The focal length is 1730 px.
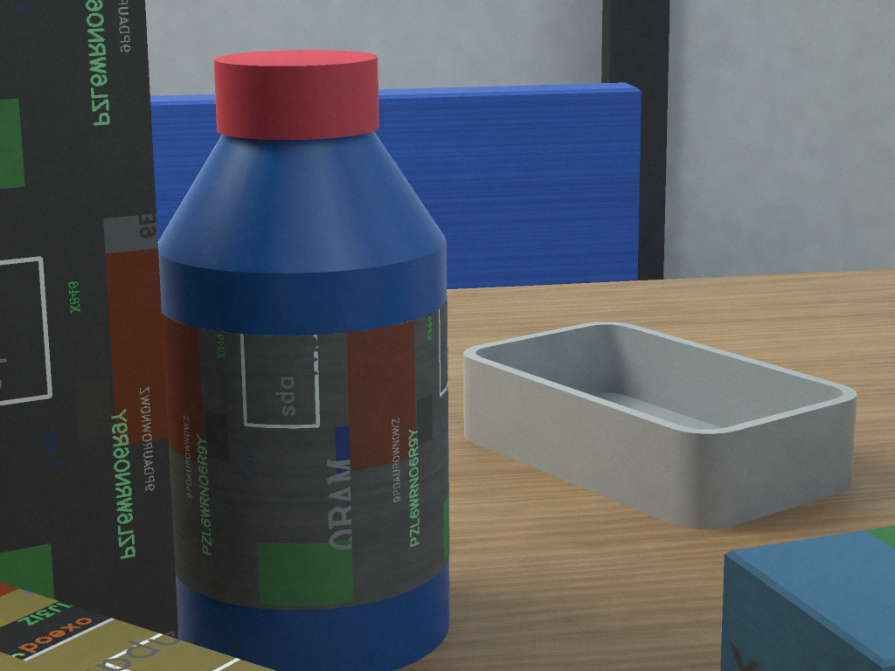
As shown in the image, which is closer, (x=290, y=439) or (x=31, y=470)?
(x=31, y=470)

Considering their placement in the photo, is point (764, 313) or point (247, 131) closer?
point (247, 131)

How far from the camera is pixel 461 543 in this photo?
389 mm

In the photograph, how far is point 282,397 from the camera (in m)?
0.307

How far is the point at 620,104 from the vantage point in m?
2.063

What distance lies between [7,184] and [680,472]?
0.633ft

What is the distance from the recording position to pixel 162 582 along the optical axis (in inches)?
10.83

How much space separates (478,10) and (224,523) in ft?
8.235

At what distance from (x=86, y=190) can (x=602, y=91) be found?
1837mm

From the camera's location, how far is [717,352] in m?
0.456

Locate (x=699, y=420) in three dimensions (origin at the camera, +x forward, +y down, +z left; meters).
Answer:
(0.465, 0.023, -0.068)

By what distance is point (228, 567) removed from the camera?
31.8 cm

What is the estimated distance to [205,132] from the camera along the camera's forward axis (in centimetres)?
199.3

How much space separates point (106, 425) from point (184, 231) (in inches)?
2.29

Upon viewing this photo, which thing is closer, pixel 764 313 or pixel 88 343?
pixel 88 343

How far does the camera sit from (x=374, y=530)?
317 millimetres

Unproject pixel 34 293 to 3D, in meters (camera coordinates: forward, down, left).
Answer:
(0.255, -0.006, 0.061)

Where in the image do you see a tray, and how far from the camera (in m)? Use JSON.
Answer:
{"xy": [654, 447], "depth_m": 0.400}
